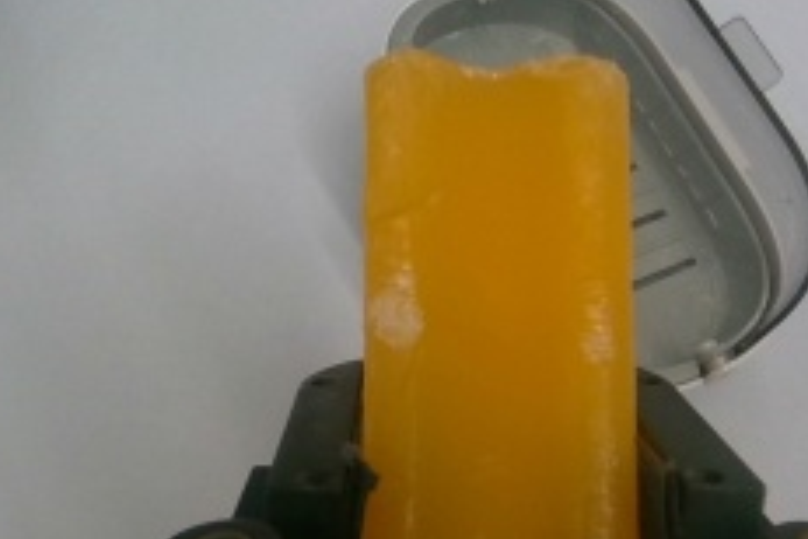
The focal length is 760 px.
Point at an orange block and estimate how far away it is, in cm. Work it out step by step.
Position in the image: (498, 418)
Endpoints: (362, 427), (634, 427)
Size in the image = 634 - 362 = 272 px
Physical size ≈ 3.1 cm
Distance from the camera = focal length · physical size / size in the image = 760 · 3.1 / 272 = 8.7 cm
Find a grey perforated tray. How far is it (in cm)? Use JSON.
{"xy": [697, 225], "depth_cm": 21.1}
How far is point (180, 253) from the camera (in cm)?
24.1
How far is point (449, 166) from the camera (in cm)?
8.8
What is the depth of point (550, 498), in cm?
8.3
